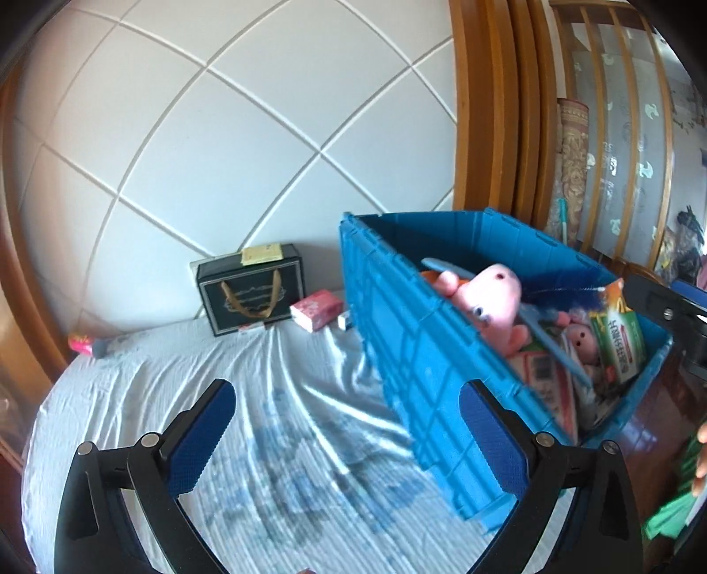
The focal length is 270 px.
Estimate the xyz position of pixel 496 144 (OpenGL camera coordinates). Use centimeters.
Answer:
(47.7, 49.4, -66.6)

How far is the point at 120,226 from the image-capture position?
1.828 feet

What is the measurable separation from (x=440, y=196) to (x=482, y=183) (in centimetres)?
16.0

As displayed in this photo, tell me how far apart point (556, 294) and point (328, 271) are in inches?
25.72

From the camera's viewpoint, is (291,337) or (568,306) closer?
(568,306)

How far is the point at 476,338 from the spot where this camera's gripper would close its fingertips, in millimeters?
127

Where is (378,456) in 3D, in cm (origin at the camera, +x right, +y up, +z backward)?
(5.2, -26.2, -39.2)

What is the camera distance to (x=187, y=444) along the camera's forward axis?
0.211ft

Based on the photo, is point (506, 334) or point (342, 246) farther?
point (342, 246)

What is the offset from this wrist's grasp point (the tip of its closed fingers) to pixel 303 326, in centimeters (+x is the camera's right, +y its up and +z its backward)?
(-11.4, -4.0, -57.7)

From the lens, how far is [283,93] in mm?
547

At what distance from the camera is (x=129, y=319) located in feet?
2.27

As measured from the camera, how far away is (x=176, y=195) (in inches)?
23.26

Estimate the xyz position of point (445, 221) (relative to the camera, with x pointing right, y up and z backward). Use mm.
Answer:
(241, 188, -611)

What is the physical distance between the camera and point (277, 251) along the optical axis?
678 millimetres

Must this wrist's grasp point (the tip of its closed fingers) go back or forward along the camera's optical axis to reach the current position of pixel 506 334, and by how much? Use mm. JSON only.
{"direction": "forward", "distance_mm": 100}

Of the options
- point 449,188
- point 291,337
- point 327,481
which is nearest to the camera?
point 327,481

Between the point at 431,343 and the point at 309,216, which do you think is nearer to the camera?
the point at 431,343

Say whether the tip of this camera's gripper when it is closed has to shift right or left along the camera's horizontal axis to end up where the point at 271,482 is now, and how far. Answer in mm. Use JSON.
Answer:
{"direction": "left", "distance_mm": 121}

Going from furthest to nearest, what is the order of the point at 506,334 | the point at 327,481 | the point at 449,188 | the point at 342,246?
the point at 449,188 → the point at 342,246 → the point at 327,481 → the point at 506,334

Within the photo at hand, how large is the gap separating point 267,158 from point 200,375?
57.6 cm

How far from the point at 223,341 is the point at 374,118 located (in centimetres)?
75.6

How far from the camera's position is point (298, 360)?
1.977 feet

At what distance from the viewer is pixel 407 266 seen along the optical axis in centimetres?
31.6

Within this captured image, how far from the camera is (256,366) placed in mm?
589

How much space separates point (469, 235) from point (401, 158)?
12.67 inches

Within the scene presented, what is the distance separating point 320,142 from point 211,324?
1.895 feet
